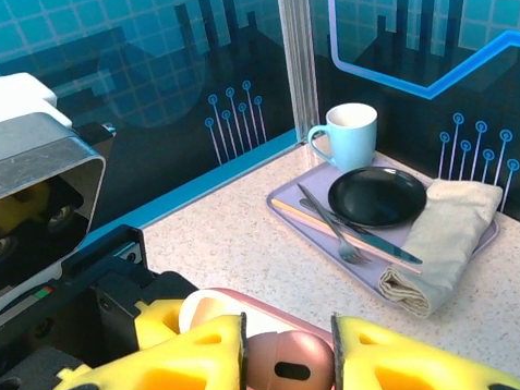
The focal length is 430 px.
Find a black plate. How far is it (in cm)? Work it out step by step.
Pixel: (372, 197)
Endpoints: (328, 197), (425, 197)
Size in pixels = 425 − 328 = 97 px
Actual size ≈ 14.8 cm
Distance from the camera = focal length × actual size ÷ size in pixels = 430 × 14.8 ÷ 97 = 65.6 cm
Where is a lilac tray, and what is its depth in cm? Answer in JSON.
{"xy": [318, 179], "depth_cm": 74.1}
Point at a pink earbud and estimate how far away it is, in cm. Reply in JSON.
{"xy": [289, 364], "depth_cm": 8.9}
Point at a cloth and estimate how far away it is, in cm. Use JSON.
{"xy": [444, 235], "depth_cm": 57.5}
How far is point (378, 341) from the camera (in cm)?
7.7
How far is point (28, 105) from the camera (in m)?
0.128
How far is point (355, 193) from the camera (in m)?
0.684
